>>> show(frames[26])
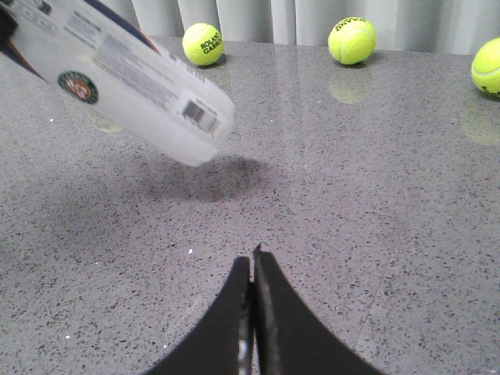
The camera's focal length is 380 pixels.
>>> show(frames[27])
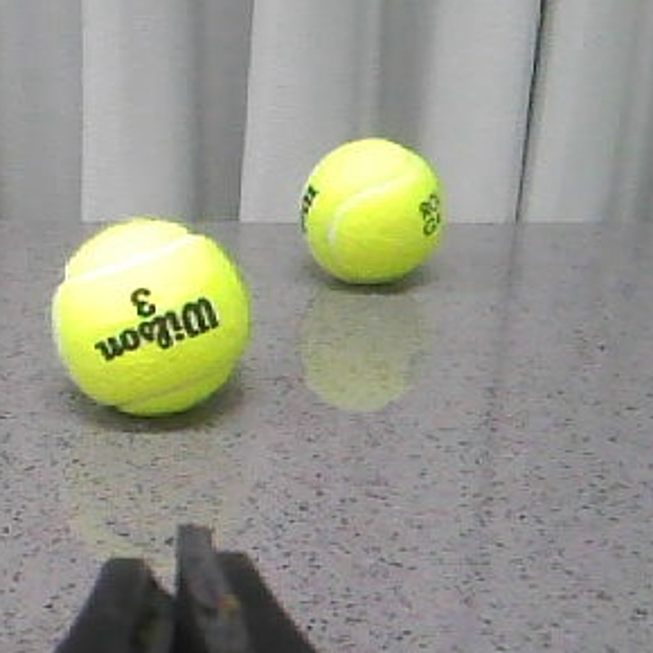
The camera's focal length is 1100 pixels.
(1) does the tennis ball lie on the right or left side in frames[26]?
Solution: right
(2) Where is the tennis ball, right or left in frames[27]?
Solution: left
